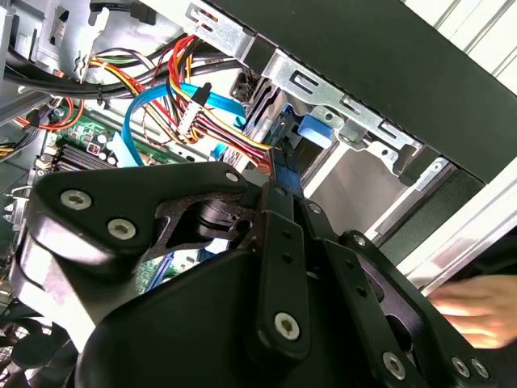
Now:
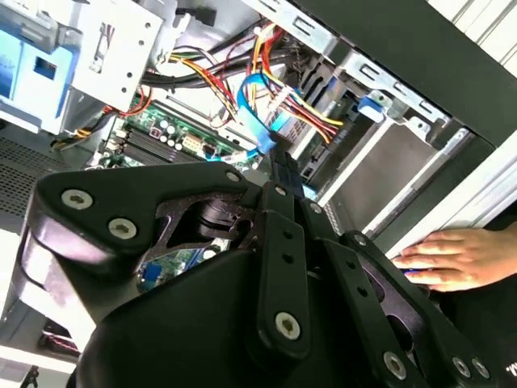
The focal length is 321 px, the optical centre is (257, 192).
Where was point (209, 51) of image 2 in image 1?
[150, 55]
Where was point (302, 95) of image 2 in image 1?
[247, 109]
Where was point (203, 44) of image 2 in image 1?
[143, 46]
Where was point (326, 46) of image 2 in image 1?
[239, 47]
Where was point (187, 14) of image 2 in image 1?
[106, 11]
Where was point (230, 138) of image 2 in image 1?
[183, 155]
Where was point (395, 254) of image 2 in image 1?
hidden
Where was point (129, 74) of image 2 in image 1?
out of view
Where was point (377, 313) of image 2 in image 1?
on the gripper
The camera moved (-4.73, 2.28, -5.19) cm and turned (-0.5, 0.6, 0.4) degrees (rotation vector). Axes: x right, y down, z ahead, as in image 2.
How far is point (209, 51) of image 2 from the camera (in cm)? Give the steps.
Same point in image 1: (150, 55)
Lens distortion: small
With the camera's turn undone = (150, 55) rotated by (0.5, -0.6, -0.4) degrees = (145, 52)
Shift in x = 145 - 209 = -64 px
Pixels from centre = 145 - 257 = -112 px
Depth = (focal length · move right - pixels from centre · move ahead) / shift = (321 · (-4.73) - (-112) · (-5.19)) / (-64) = (-1518.33 - 581.28) / (-64) = -2099.61 / (-64) = 32.8 cm
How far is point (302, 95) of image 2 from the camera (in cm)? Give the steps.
Same point in image 1: (247, 109)
Lens distortion: small
With the camera's turn undone = (247, 109) rotated by (0.5, -0.6, -0.4) degrees = (243, 106)
Shift in x = 243 - 302 = -59 px
Pixels from centre = 243 - 257 = -14 px
Depth = (focal length · move right - pixels from centre · move ahead) / shift = (321 · (-4.73) - (-14) · (-5.19)) / (-59) = (-1518.33 - 72.66) / (-59) = -1590.99 / (-59) = 27.0 cm
